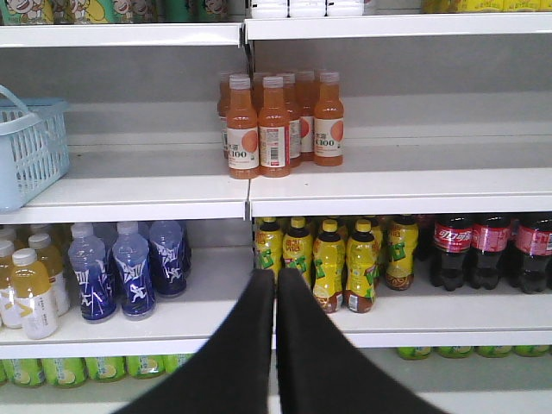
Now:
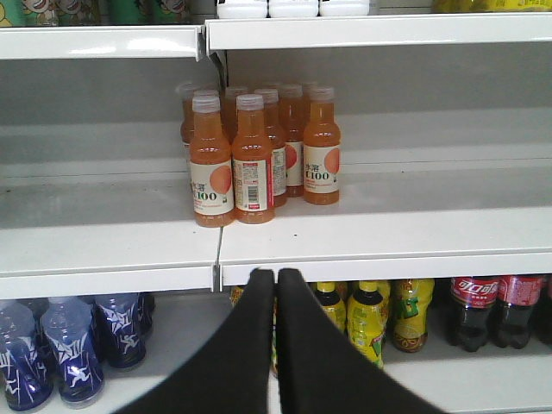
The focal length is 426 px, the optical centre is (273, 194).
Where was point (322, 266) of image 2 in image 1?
[327, 203]
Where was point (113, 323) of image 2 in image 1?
[163, 257]
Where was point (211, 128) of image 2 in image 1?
[243, 102]
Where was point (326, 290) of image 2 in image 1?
[330, 230]
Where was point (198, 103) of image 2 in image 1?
[234, 82]
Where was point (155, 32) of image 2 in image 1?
[210, 27]
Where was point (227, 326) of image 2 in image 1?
on the gripper
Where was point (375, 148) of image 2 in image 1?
[374, 125]
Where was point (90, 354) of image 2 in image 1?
[146, 278]
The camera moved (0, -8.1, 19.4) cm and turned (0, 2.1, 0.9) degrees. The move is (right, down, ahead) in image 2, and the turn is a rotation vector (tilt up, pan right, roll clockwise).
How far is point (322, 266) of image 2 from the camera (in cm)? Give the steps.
In image 1: (327, 203)
Lens distortion: small
Without the rotation = (327, 203) rotated by (0, -2.1, -0.9) degrees = (311, 202)
Disparity in y = 202 - 266 = -64 px
Pixels from centre = 202 - 194 = 8 px
Depth = (focal length × move down - pixels from centre × move ahead) / disparity = (426 × (-8.1) - 8 × 19.4) / (-64) = (-3450.6 - 155.2) / (-64) = -3605.8 / (-64) = 56.3 cm
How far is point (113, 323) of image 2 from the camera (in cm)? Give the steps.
In image 1: (163, 257)
Lens distortion: small
Without the rotation = (163, 257) rotated by (0, -2.1, -0.9) degrees = (147, 260)
Disparity in y = 260 - 323 = -63 px
Pixels from centre = 260 - 194 = 66 px
Depth = (focal length × move down - pixels from centre × move ahead) / disparity = (426 × (-8.1) - 66 × 19.4) / (-63) = (-3450.6 - 1280.4) / (-63) = -4731 / (-63) = 75.1 cm
